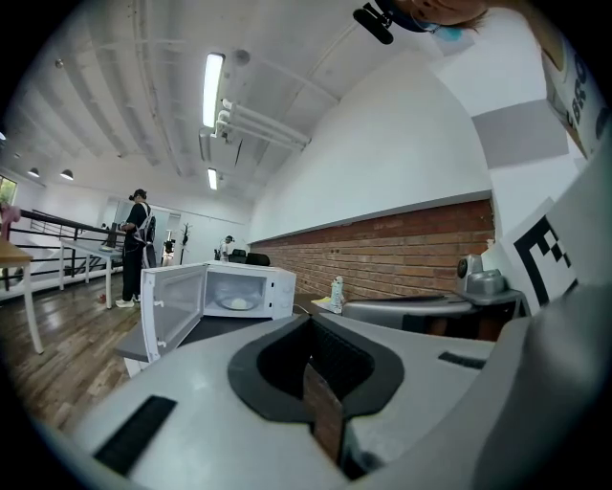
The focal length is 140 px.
> Under 25 ft from the camera, the surface at (194, 250)? True or false?
true
> At what distance from the camera does the surface at (262, 248) appear?
about 11.5 ft
> Find the distance between the surface at (294, 252) and the camera.
about 6.6 ft
> From this vantage point, how far off is the surface at (288, 279)?
about 2.3 ft
> distance camera the surface at (184, 170)
about 11.8 ft
> How far into the scene is the surface at (303, 168), counting from the camera?
about 6.2 ft
